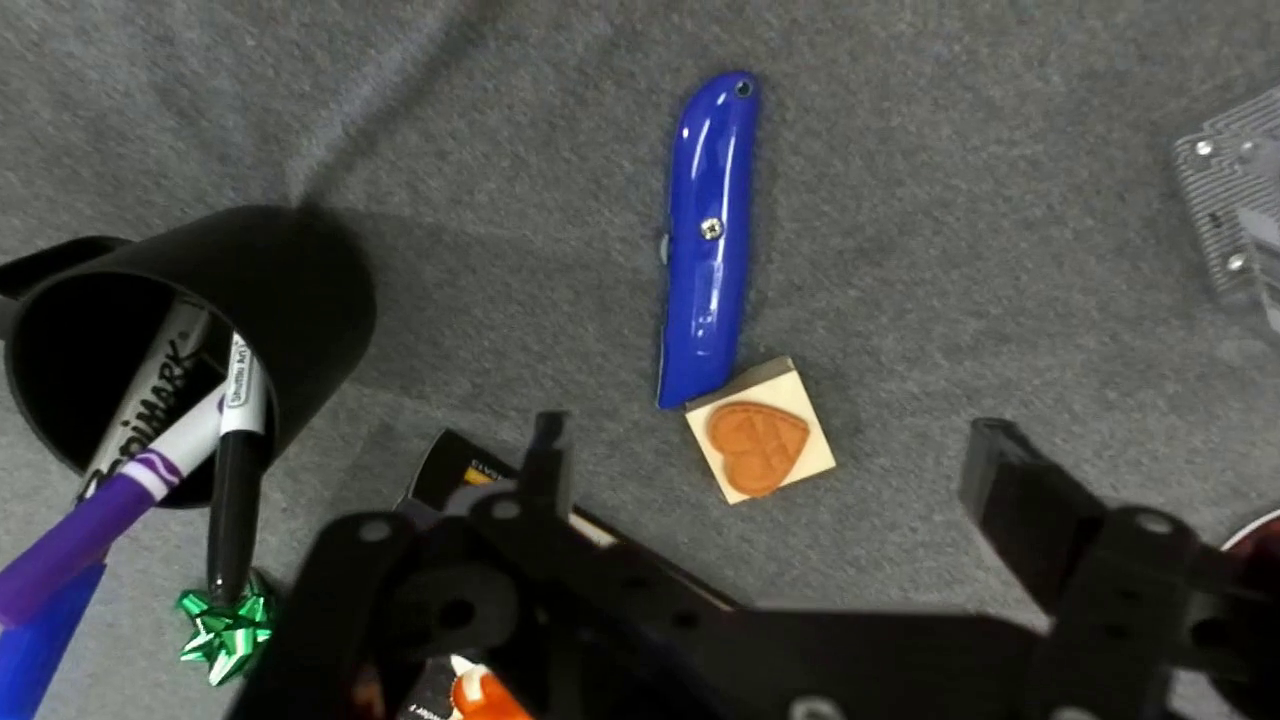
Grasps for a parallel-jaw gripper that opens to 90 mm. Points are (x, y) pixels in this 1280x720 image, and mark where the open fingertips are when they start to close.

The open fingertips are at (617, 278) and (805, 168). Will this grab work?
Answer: No

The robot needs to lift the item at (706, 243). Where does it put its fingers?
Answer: [[635, 324], [771, 292]]

